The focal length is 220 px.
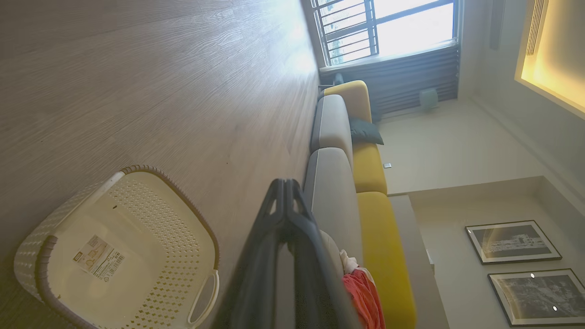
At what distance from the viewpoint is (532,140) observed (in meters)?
2.68

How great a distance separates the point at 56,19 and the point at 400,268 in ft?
6.56

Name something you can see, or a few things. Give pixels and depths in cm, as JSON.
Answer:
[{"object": "dark cushion", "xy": [365, 131], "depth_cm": 278.9}, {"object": "basket", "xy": [119, 256], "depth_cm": 43.2}, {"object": "seat", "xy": [333, 201], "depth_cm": 142.5}]

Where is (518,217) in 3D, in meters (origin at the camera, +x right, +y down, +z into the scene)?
(2.547, 0.674, 2.375)

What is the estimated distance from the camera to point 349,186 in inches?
64.75

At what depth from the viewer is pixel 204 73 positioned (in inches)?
31.97

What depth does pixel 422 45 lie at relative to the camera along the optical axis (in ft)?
11.92

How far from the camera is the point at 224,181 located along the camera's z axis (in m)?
0.81

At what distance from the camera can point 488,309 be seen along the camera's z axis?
6.053ft

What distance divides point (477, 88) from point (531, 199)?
2.07m

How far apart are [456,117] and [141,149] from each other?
4143mm

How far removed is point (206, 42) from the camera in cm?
85.5

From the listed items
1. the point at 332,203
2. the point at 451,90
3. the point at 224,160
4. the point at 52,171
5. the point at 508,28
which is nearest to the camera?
the point at 52,171

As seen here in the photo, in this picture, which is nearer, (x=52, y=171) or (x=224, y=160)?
(x=52, y=171)

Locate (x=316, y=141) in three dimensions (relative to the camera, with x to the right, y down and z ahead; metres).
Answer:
(0.244, -0.152, 2.096)

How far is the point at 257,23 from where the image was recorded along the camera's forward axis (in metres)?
1.38

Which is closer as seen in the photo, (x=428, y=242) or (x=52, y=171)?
(x=52, y=171)

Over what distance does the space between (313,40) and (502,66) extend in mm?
2768
